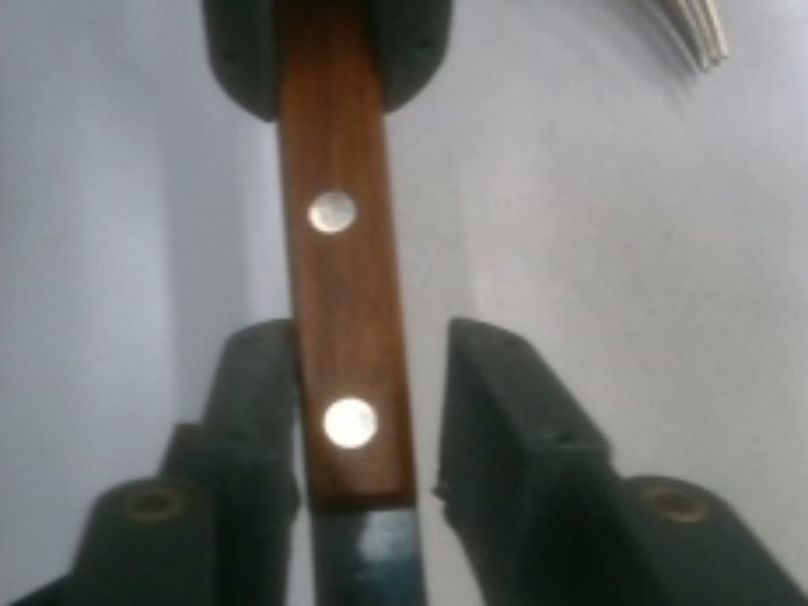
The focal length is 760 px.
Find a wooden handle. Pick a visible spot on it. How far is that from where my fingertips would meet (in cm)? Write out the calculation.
Where the fingertips would meet: pixel (363, 374), depth ≈ 11.2 cm
Wooden handle: pixel (334, 134), depth ≈ 10.0 cm
Ahead = object depth − fingertip depth = 10.0 − 11.2 = -1.2 cm
Right of the fingertips ≈ -0.5 cm
Down from the fingertips ≈ -3.2 cm
Total distance = √(ahead² + right² + down²) = √((-1.2)² + (-0.5)² + (-3.2)²) = 3.5 cm
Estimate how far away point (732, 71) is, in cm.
17.8
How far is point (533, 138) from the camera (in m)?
0.168
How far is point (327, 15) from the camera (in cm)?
10.6
